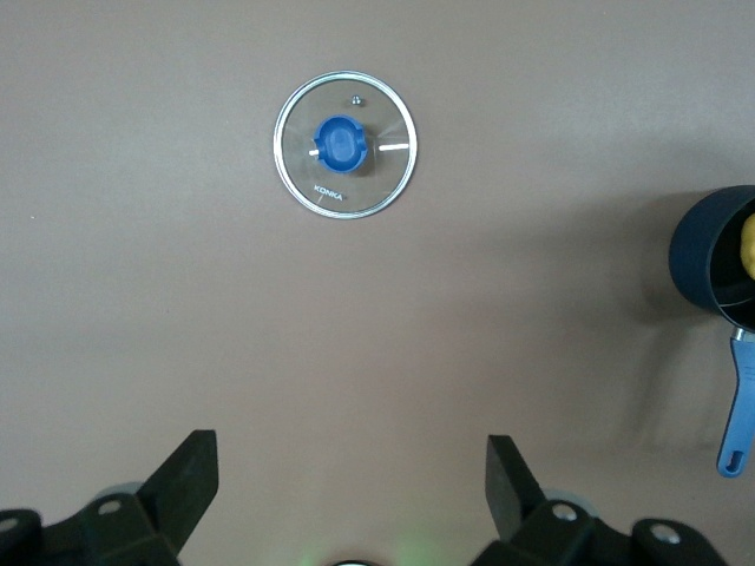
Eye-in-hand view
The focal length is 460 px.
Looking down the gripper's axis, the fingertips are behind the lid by 35.9 centimeters.
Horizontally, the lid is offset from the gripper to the left.
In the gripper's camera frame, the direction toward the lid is up.
